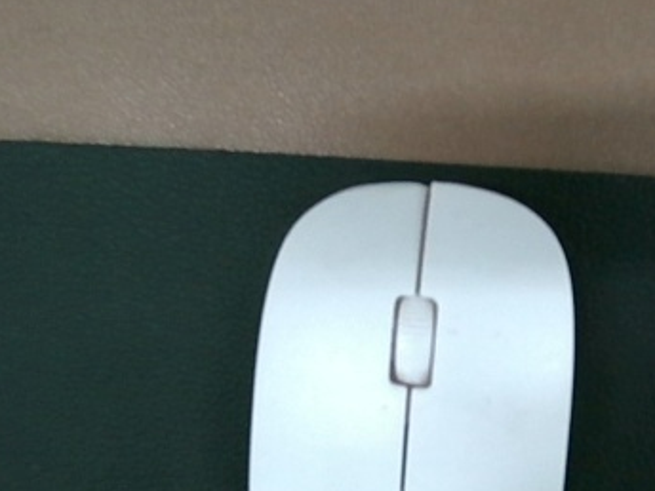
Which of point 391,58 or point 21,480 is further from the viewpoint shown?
point 21,480

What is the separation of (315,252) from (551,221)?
0.047 m

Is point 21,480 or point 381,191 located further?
point 21,480

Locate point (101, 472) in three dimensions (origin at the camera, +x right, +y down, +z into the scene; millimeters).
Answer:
(-49, 51, 168)

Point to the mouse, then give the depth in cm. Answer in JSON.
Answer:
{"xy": [408, 455], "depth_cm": 13.0}

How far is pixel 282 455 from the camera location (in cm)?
13.5

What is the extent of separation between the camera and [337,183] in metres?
0.150

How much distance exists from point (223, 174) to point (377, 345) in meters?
0.050

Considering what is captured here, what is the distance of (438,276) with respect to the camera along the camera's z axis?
0.128 metres

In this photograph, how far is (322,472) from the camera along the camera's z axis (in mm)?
133

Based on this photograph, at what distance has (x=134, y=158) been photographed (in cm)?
15.8

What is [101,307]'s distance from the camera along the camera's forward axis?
0.163 metres

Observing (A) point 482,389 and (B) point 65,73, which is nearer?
(A) point 482,389

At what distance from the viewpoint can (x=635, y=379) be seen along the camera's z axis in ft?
0.463

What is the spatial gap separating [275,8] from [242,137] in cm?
2.5

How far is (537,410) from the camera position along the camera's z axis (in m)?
0.126

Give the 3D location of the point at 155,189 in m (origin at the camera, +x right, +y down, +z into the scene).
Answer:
(-0.034, -0.011, 0.158)
